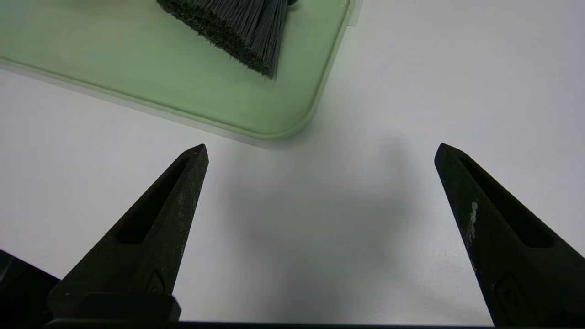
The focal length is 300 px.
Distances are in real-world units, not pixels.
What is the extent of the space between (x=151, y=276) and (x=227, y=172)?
0.491ft

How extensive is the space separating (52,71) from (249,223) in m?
0.23

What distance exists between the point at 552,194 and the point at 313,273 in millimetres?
153

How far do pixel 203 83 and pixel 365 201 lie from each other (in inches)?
6.08

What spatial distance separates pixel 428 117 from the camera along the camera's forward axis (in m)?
0.20

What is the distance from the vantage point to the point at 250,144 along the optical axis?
219 mm

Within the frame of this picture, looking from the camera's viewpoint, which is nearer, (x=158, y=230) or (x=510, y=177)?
(x=158, y=230)

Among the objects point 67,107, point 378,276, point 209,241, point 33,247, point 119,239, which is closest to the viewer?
point 119,239

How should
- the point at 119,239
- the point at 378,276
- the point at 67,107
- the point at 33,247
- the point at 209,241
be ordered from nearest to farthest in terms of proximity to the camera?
the point at 119,239 < the point at 378,276 < the point at 209,241 < the point at 33,247 < the point at 67,107

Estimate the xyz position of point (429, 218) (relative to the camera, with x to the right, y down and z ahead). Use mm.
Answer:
(85, 32, 186)

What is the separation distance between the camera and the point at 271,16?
19.7cm

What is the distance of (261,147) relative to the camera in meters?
0.22

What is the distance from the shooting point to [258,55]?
192mm

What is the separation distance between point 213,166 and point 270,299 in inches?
3.99

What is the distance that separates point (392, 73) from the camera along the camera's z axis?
8.37 inches

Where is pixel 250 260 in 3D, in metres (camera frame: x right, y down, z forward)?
(-0.030, 0.063, 0.199)

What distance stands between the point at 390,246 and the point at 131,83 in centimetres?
24.0

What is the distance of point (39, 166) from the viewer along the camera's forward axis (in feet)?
0.81

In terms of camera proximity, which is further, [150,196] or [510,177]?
[510,177]

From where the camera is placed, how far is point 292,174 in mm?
208

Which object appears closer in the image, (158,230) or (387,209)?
(158,230)

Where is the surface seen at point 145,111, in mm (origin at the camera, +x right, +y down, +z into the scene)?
(-123, -45, 242)

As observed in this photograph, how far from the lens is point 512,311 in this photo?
70 millimetres
